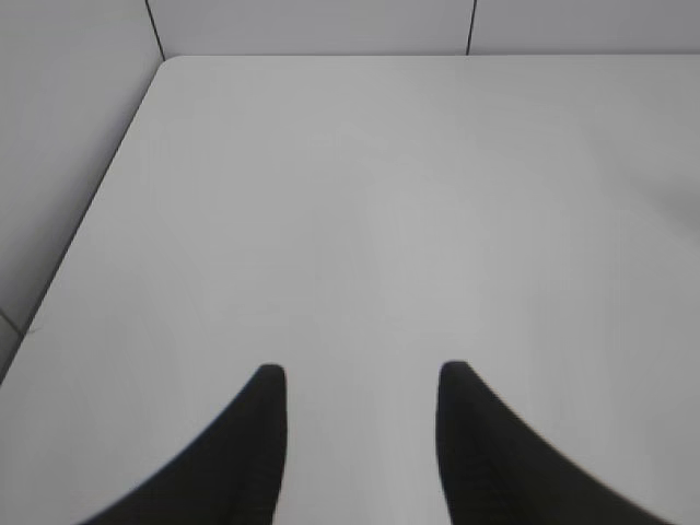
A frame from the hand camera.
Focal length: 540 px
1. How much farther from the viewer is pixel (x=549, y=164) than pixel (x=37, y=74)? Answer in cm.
8.2
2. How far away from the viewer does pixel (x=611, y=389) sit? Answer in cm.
37.5
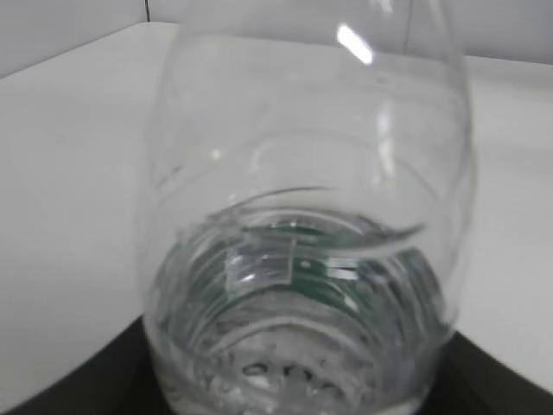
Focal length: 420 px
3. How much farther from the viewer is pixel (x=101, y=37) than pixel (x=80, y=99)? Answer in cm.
16.5
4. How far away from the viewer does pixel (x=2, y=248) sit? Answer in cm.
22.5
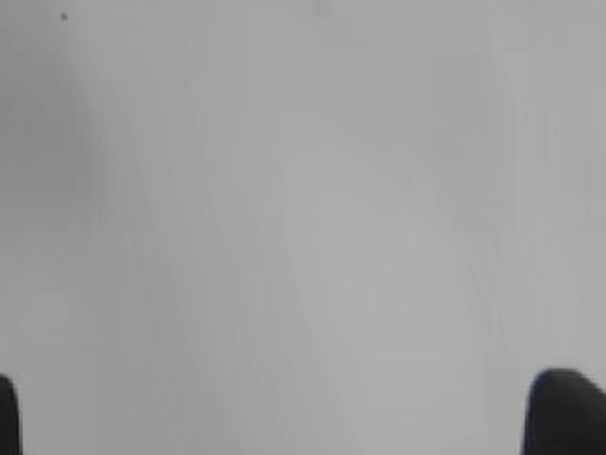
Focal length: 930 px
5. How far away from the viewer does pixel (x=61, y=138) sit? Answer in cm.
23.8
